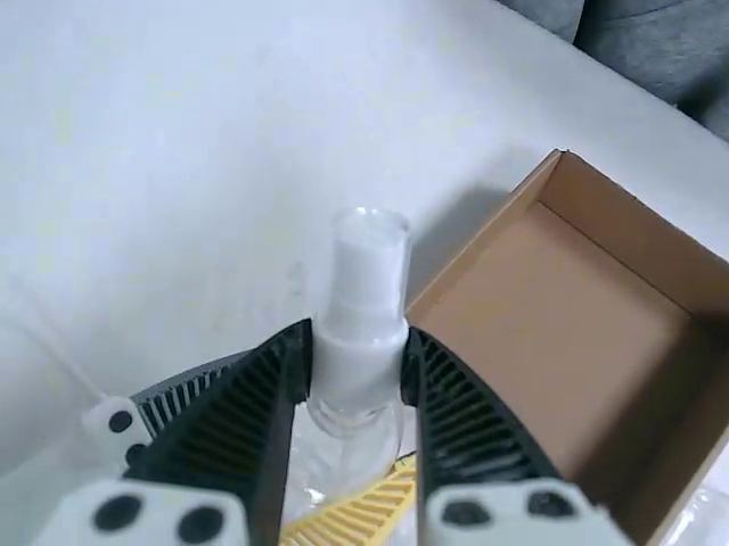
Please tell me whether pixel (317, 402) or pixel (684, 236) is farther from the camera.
pixel (684, 236)
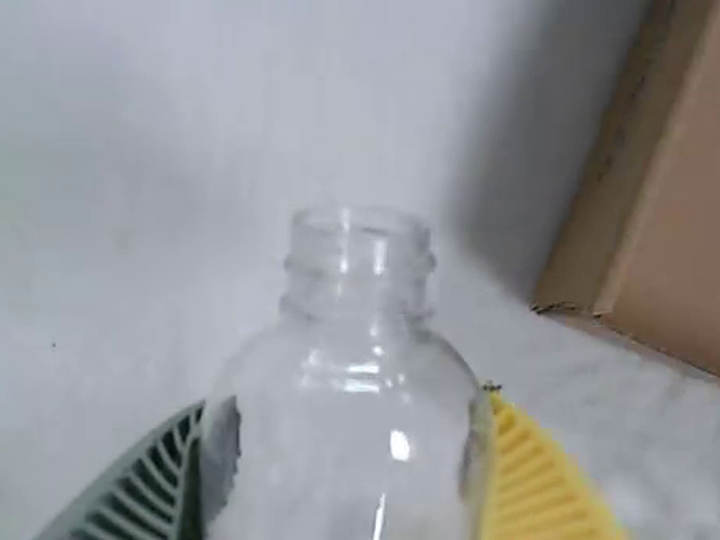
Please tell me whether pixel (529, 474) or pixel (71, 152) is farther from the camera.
pixel (71, 152)
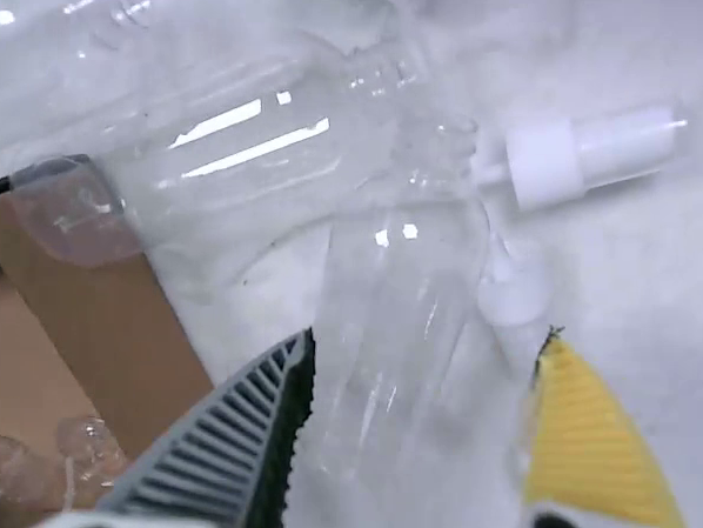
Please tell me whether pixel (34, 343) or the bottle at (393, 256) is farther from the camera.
pixel (34, 343)
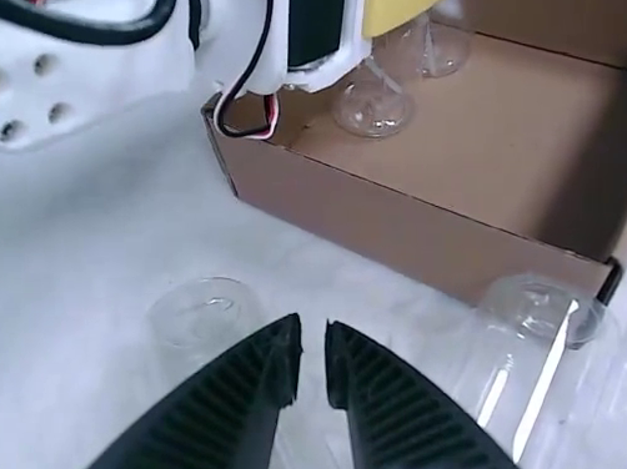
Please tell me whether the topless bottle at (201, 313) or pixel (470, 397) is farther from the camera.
topless bottle at (201, 313)
